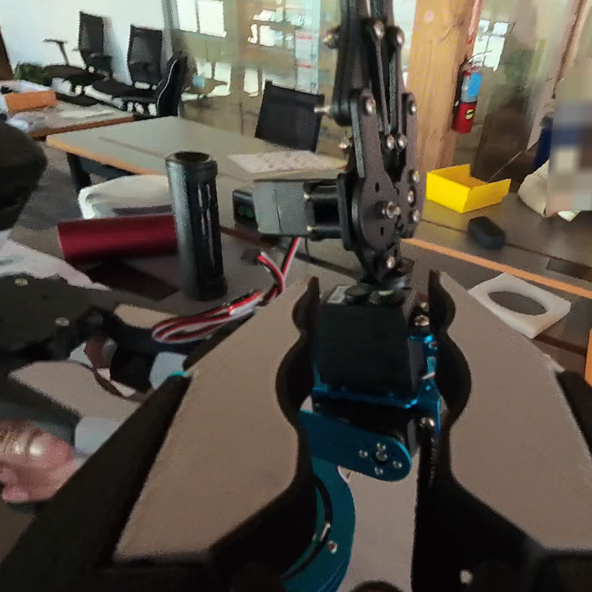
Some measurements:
<question>Along the viewing direction, how far away is the surface at (420, 104) (m)? Return JSON.</question>
<answer>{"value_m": 2.601}</answer>
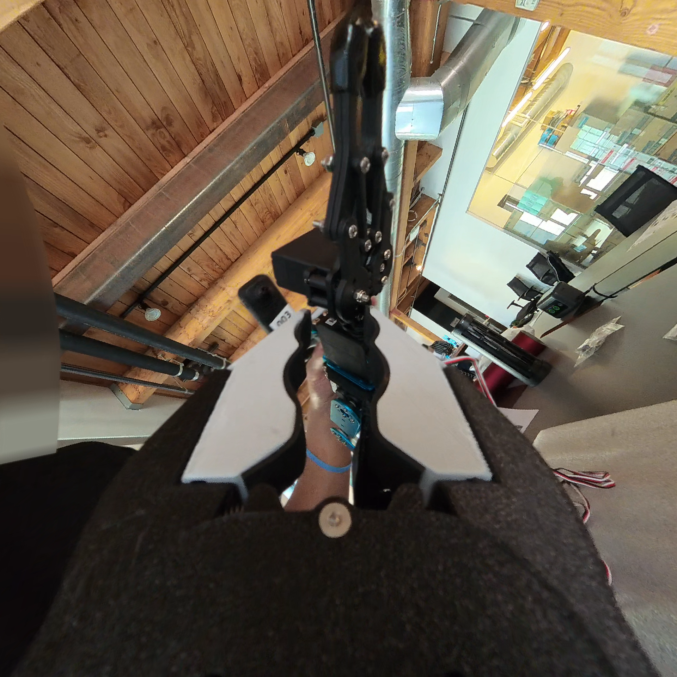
<question>Along the viewing direction, how far away is the surface at (526, 223) (m)? Return JSON.</question>
<answer>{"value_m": 4.654}</answer>
